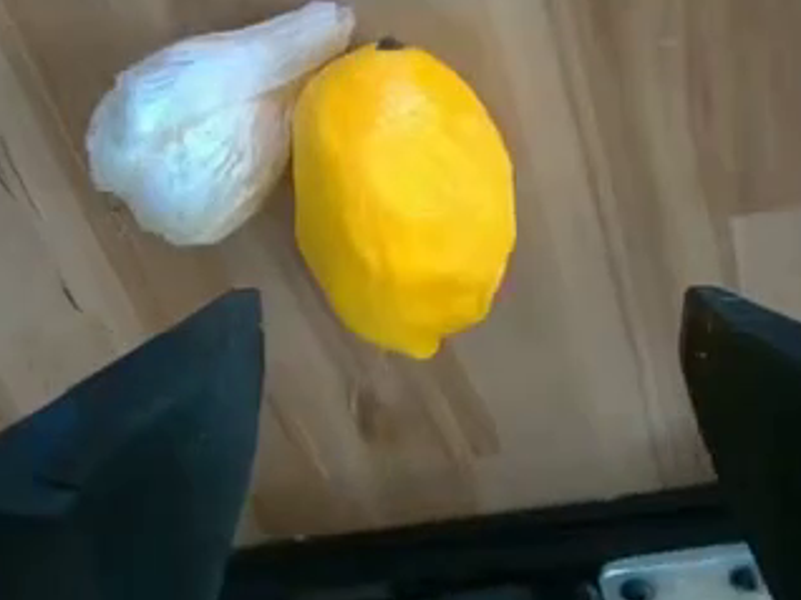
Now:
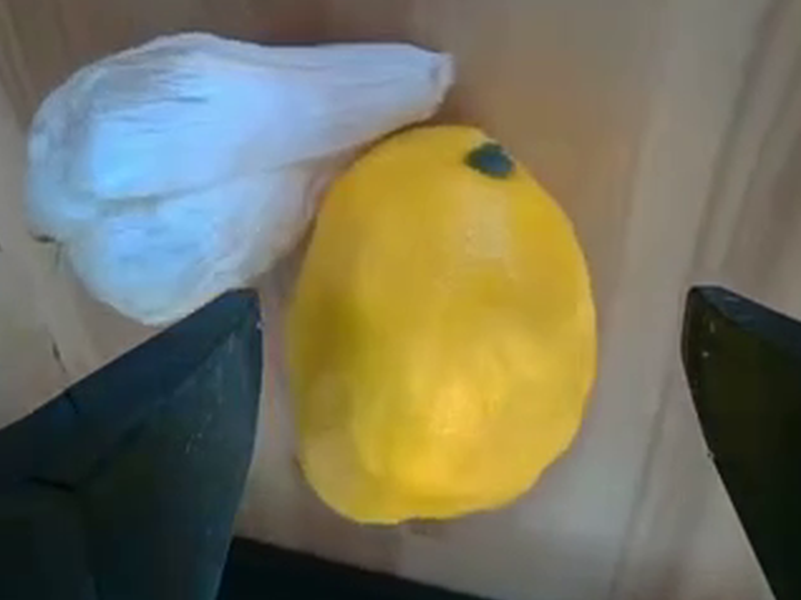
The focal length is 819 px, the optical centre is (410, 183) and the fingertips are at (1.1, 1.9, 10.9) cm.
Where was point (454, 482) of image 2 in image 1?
[436, 261]
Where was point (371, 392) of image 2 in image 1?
[355, 205]
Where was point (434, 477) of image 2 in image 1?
[420, 260]
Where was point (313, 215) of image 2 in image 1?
[289, 132]
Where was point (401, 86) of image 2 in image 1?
[321, 28]
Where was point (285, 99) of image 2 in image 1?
[247, 50]
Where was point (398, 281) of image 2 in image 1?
[352, 126]
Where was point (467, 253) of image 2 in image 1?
[391, 98]
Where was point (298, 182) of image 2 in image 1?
[272, 110]
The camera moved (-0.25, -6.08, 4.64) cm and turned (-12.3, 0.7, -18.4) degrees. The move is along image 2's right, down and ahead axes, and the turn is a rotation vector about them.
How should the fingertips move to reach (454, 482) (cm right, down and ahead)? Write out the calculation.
Same point in image 1: (436, 261)
Lens distortion: small
Corrected for the turn = (436, 261) rotated by (12.3, -0.7, 18.4) degrees = (428, 90)
Disparity in y = 90 - 482 = -392 px
Pixels from centre = 90 - 183 = -93 px
Depth = (focal length × move down - pixels from centre × move ahead) / disparity = (819 × (-6.08) - (-93) × 4.64) / (-392) = (-4979.52 - (-431.52)) / (-392) = -4548 / (-392) = 11.6 cm
Right of the camera = (x - centre x) × depth / focal length = (454 - 410) × 11.6 / 819 = 0.6 cm
Down from the camera = (y - centre y) × depth / focal length = (482 - 183) × 11.6 / 819 = 4.2 cm
Offset = (right, down, depth) - fingertips = (0.6, 4.2, 11.6) - (1.1, 1.9, 10.9) = (-0.5, 2.3, 0.7) cm
Would the fingertips close on that exact spot? no
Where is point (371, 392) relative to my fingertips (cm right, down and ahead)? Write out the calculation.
Same point in image 1: (355, 205)
Lens distortion: small
Corrected for the turn = (355, 205) rotated by (12.3, -0.7, 18.4) degrees = (368, 10)
Disparity in y = 10 - 392 = -382 px
Pixels from centre = 10 - 183 = -173 px
Depth = (focal length × move down - pixels from centre × move ahead) / disparity = (819 × (-6.08) - (-173) × 4.64) / (-382) = (-4979.52 - (-802.72)) / (-382) = -4176.8 / (-382) = 10.9 cm
Right of the camera = (x - centre x) × depth / focal length = (371 - 410) × 10.9 / 819 = -0.5 cm
Down from the camera = (y - centre y) × depth / focal length = (392 - 183) × 10.9 / 819 = 2.8 cm
Offset = (right, down, depth) - fingertips = (-0.5, 2.8, 10.9) - (1.1, 1.9, 10.9) = (-1.6, 0.9, 0.0) cm
Would the fingertips close on that exact spot? yes
